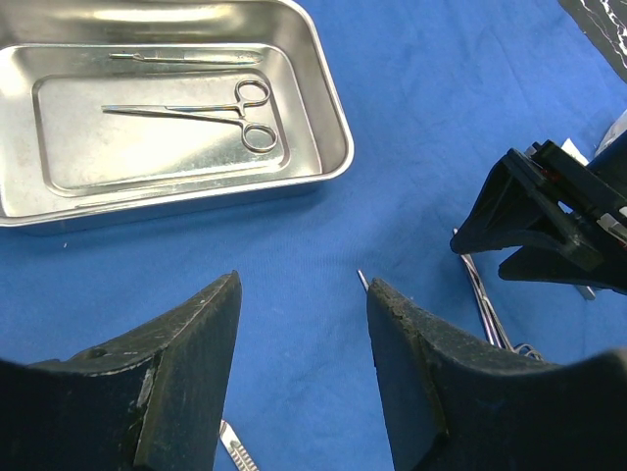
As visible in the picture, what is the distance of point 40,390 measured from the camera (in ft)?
0.145

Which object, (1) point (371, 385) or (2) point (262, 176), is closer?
(1) point (371, 385)

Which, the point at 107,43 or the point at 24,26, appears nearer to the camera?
the point at 24,26

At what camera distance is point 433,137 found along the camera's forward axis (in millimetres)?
361

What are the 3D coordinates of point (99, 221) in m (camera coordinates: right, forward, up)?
(-0.127, 0.234, 0.010)

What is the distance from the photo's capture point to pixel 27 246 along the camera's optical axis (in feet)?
0.775

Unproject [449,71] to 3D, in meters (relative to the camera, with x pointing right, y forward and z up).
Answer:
(0.148, 0.394, 0.172)

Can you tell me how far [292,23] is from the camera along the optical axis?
1.012 ft

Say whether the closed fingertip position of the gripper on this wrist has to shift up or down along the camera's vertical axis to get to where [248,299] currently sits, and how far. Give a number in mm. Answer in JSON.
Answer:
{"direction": "down", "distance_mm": 24}

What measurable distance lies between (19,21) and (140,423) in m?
0.311

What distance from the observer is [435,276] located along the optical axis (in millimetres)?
318

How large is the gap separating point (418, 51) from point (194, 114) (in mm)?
241

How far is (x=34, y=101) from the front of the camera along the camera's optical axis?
0.265 metres

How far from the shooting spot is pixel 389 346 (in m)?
0.109

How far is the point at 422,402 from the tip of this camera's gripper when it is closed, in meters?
0.078

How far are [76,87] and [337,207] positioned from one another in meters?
0.213

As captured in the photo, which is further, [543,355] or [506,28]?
[506,28]

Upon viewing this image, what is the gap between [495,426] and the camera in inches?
2.12

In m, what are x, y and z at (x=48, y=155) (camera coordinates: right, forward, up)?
(-0.175, 0.257, 0.056)

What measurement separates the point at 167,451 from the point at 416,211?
0.291 meters

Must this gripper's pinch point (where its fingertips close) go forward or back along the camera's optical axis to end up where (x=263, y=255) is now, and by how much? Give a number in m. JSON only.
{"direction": "forward", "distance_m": 0.130}

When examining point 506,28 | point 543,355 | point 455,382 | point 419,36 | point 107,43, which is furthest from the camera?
point 506,28

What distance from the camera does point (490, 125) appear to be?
389 mm

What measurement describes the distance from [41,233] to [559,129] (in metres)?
0.495

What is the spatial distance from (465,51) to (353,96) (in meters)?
0.162

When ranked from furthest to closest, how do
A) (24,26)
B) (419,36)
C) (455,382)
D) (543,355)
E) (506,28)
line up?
(506,28)
(419,36)
(543,355)
(24,26)
(455,382)

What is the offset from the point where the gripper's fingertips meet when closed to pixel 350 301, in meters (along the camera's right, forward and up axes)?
(0.035, 0.140, -0.029)
